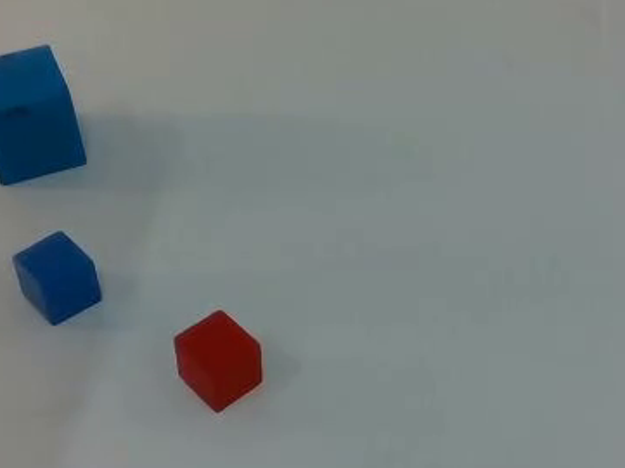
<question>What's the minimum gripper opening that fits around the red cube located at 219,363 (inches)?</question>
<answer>1.5 inches.</answer>
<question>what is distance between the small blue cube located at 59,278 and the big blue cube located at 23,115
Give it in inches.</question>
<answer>4.4 inches.</answer>
